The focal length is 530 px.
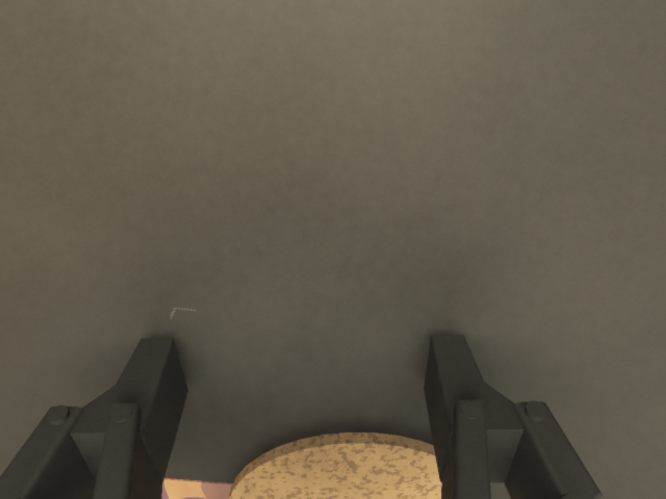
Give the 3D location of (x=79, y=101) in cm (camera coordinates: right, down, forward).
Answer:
(-5.2, -3.0, 10.8)

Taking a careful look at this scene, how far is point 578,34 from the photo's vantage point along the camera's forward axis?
100mm

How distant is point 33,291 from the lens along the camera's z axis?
13.9 centimetres

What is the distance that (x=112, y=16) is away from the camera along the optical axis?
0.10 metres

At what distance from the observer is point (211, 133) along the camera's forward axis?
11.2 cm

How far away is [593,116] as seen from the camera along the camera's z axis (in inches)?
4.34

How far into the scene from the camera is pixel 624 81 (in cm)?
10.6

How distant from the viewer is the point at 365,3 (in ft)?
0.32

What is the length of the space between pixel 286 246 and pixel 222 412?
70 millimetres

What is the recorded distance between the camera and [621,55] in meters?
0.10

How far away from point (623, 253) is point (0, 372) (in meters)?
0.18

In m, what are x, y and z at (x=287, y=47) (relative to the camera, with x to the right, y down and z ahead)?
(-0.009, -0.039, 0.102)

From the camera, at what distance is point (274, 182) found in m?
0.12

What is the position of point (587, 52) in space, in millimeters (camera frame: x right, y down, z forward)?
(49, -38, 102)
